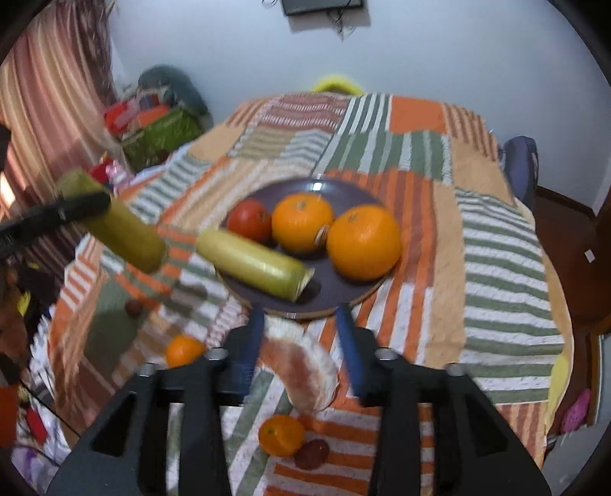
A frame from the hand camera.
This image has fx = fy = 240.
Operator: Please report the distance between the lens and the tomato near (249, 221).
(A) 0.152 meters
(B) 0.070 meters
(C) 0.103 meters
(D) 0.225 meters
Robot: (D) 0.225 meters
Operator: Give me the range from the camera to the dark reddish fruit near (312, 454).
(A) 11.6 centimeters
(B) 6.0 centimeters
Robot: (A) 11.6 centimeters
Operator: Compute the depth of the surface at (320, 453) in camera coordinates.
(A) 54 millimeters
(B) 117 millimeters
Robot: (B) 117 millimeters
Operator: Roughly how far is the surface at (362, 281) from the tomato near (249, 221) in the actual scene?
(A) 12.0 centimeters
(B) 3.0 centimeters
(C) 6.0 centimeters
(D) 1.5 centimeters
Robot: (A) 12.0 centimeters
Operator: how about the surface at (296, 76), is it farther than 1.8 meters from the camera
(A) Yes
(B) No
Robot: (B) No
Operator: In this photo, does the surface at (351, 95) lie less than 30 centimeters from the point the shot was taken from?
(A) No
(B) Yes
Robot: (A) No
